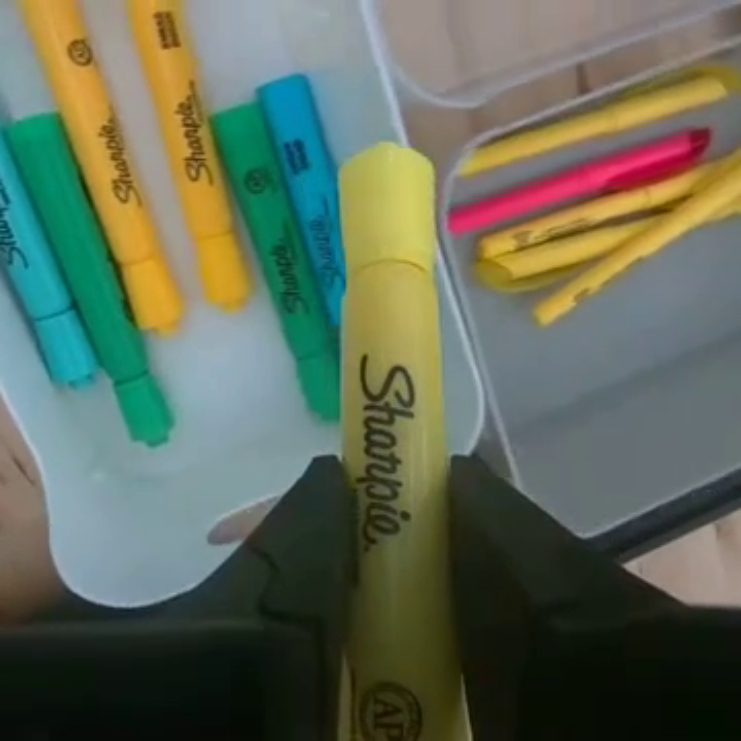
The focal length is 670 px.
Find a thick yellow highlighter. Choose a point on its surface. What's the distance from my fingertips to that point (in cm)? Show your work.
Where the fingertips would meet: at (388, 488), depth ≈ 10.9 cm
Thick yellow highlighter: at (408, 702), depth ≈ 8.4 cm
Forward = object depth - fingertip depth = 8.4 - 10.9 = -2.5 cm
Right of the fingertips ≈ 0.0 cm
Down from the fingertips ≈ 2.3 cm
Total distance = √(forward² + right² + down²) = √((-2.5)² + 0.0² + 2.3²) = 3.4 cm
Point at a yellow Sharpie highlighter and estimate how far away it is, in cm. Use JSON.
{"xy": [707, 83], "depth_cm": 26.8}
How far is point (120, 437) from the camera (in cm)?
25.0
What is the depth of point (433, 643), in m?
0.086
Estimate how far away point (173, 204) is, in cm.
23.9
